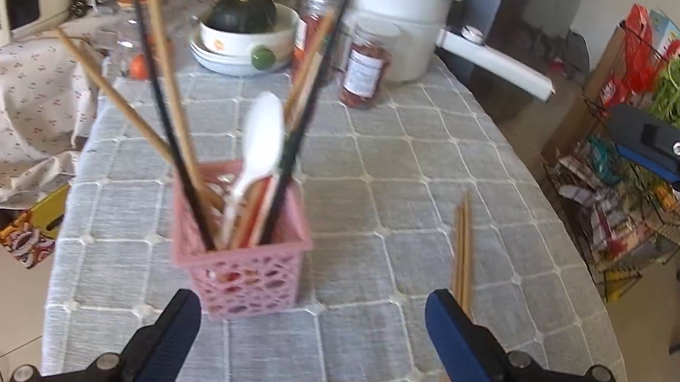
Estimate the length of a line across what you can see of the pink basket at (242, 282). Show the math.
Real size: about 7.4 cm
Opposite edges: (173, 252), (305, 251)
Size in pixels = sqrt((305 - 173)^2 + (252 - 251)^2) = 132 px
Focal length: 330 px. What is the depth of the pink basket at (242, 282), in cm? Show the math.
Depth = focal length * real size / size in pixels = 330 * 7.4 / 132 = 18.5 cm
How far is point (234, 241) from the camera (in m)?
0.216
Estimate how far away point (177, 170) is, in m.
0.184
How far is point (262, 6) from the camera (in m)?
0.399
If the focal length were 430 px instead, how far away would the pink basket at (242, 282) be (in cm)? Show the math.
Depth = focal length * real size / size in pixels = 430 * 7.4 / 132 = 24.1 cm
